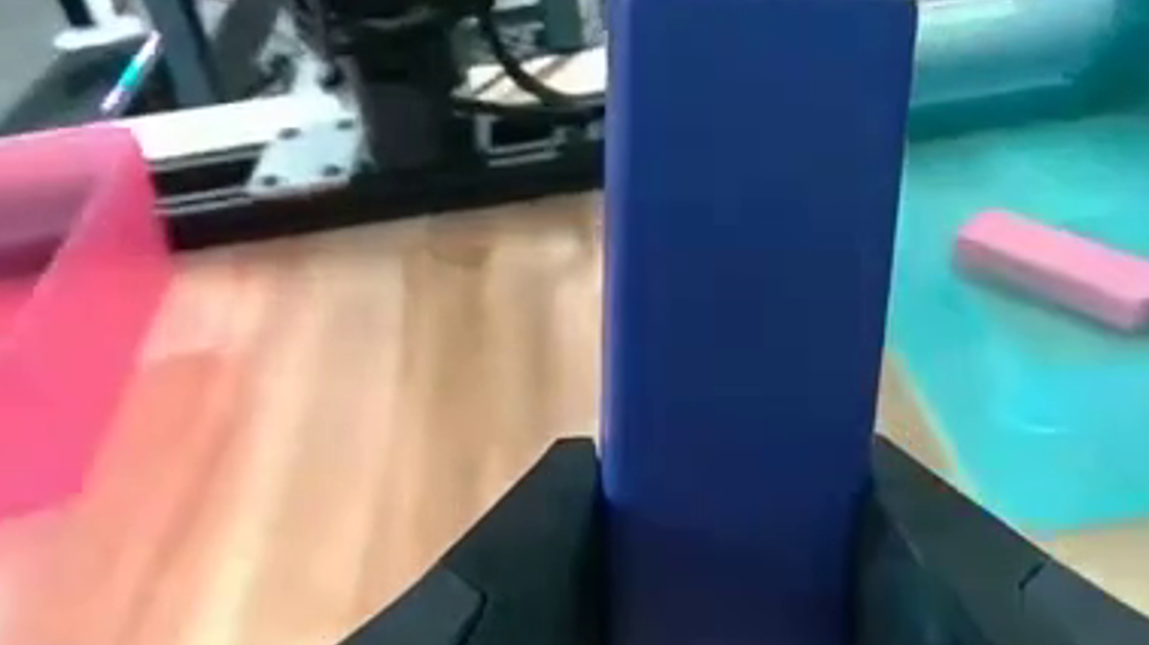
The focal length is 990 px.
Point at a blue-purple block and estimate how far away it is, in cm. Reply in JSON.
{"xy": [755, 138], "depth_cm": 8.0}
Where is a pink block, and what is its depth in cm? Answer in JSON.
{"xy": [1080, 275], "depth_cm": 35.6}
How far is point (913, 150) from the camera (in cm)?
48.3
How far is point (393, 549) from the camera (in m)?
0.312
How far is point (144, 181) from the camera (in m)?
0.442
